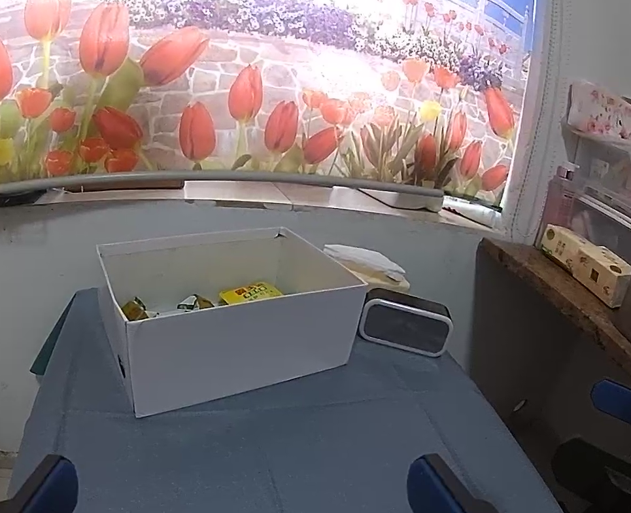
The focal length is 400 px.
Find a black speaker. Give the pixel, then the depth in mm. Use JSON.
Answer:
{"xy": [407, 324], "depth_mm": 573}

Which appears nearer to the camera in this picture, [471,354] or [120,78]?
[120,78]

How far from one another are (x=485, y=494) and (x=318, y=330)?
0.269 meters

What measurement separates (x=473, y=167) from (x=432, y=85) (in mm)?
232

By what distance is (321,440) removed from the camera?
0.387 metres

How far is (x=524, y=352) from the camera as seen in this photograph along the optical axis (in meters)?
1.153

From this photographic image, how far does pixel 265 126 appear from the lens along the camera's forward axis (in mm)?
669

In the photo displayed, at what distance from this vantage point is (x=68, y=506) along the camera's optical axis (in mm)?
76

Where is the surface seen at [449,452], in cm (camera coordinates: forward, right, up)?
(40.2, 16.1, -21.1)

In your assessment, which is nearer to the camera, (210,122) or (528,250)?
(210,122)

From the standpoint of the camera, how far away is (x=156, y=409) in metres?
0.370

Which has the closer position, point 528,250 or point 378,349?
point 378,349

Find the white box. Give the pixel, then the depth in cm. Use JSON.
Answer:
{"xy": [233, 340], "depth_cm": 39.4}

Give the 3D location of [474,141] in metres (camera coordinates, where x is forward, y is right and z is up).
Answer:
(0.858, 0.370, 0.276)

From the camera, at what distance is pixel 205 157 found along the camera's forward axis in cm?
65.1

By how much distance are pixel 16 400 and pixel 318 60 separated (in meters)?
0.961

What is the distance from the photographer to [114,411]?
1.182 feet

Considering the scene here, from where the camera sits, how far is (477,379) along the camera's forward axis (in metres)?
1.122

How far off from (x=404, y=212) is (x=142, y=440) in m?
0.702

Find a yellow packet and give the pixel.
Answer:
(251, 292)
